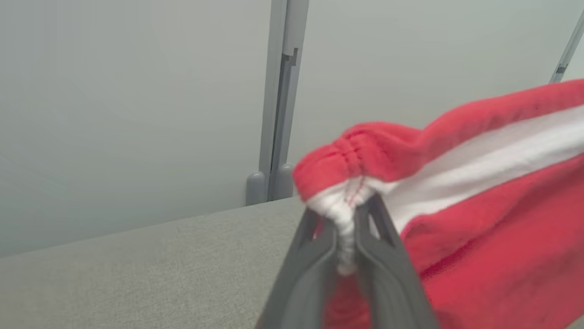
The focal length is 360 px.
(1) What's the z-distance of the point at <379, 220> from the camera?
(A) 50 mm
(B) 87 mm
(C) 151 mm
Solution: B
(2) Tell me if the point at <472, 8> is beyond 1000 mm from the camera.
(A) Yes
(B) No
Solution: B
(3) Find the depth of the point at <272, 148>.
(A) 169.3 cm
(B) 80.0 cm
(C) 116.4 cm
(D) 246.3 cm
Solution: B
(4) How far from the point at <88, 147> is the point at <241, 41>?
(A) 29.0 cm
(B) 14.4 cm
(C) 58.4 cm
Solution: A
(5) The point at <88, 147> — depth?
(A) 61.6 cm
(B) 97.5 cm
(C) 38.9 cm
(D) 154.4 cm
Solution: A
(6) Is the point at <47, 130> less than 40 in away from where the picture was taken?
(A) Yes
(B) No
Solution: A
